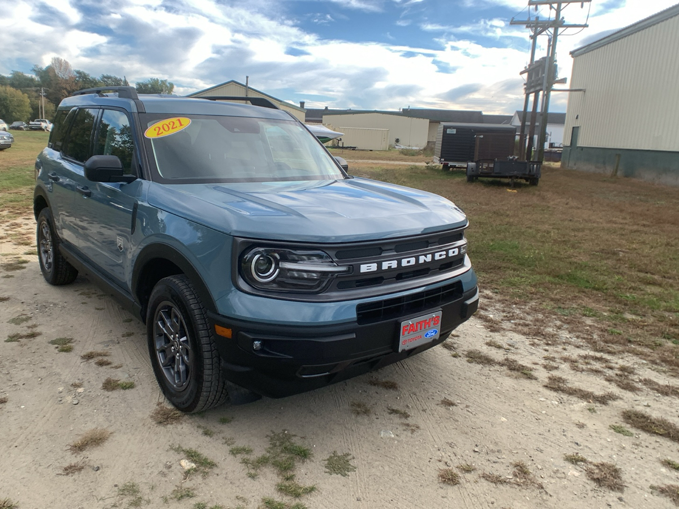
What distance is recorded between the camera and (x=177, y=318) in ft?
9.87

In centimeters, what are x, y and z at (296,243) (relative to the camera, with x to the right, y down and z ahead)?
(-22, -5, 253)

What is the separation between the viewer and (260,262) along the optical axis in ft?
8.42

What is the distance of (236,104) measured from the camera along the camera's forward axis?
13.4 ft

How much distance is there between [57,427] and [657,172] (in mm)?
22838

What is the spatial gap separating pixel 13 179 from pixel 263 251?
1495 centimetres

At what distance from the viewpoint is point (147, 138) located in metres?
3.46

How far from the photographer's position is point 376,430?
3038 millimetres

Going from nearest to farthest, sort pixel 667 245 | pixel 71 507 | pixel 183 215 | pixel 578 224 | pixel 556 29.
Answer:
1. pixel 71 507
2. pixel 183 215
3. pixel 667 245
4. pixel 578 224
5. pixel 556 29

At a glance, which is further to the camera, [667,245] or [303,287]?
[667,245]

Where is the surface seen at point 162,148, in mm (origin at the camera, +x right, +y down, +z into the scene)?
(-1218, -729, 3442)

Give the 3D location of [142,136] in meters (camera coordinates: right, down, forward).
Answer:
(-1.37, -0.82, 3.46)

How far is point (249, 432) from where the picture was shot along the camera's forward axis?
115 inches

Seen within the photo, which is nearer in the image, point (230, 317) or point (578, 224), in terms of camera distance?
point (230, 317)

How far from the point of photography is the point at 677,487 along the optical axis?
2658mm

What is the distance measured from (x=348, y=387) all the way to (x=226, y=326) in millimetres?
1301

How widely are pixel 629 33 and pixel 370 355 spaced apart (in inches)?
1020

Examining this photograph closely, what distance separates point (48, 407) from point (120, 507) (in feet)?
3.66

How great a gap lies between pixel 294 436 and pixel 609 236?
25.7 feet

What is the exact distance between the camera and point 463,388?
3589 millimetres

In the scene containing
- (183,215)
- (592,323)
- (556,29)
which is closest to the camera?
(183,215)

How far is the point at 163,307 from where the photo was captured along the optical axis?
3090mm

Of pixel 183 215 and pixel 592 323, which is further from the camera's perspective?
pixel 592 323
